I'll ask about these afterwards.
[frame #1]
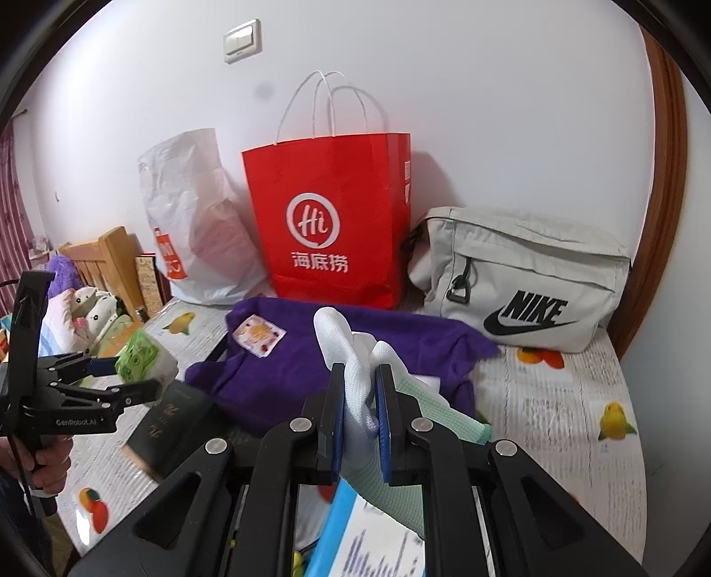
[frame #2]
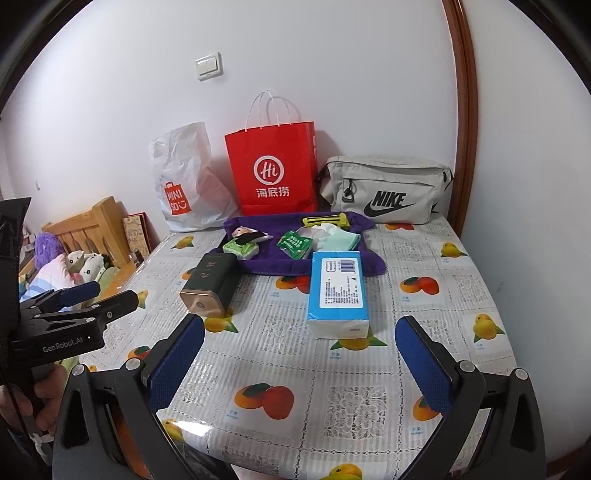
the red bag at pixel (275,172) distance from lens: 0.587 m
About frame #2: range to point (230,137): 0.544 m
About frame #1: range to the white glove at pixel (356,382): 0.104 m
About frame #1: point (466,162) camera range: 0.373 m
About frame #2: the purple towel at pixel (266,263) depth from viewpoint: 0.456 m
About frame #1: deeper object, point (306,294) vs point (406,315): point (306,294)
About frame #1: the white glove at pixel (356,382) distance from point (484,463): 0.058 m
